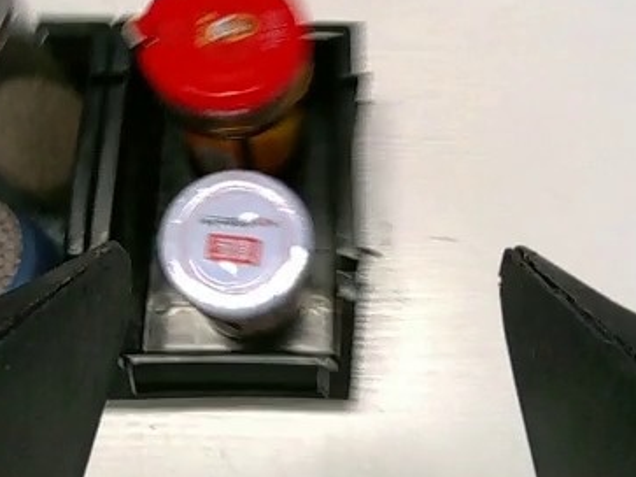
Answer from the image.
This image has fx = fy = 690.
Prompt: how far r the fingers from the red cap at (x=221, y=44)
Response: Distance is 13.4 centimetres.

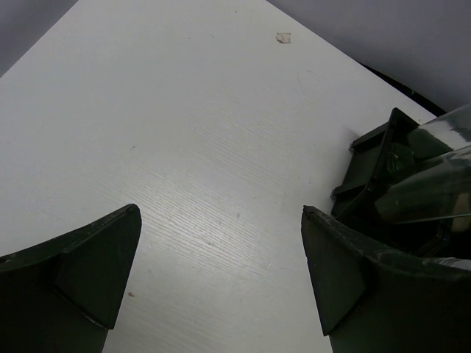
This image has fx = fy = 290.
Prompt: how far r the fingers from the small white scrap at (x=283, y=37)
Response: Distance is 42.1 centimetres.

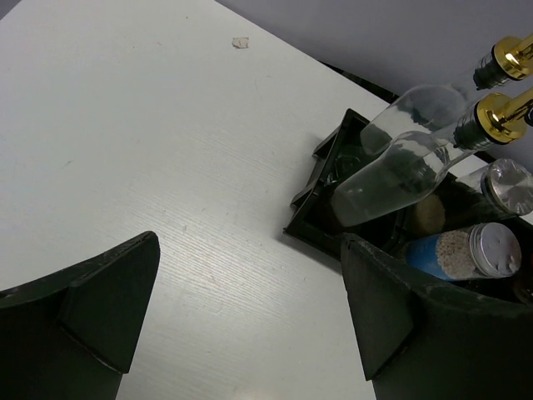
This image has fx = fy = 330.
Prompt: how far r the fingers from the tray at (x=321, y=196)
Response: Distance is 24.7 centimetres.

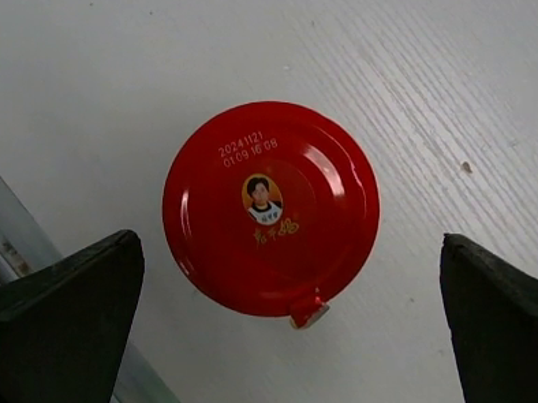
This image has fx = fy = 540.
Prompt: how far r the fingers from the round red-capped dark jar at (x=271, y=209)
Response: Distance is 1.5 centimetres.

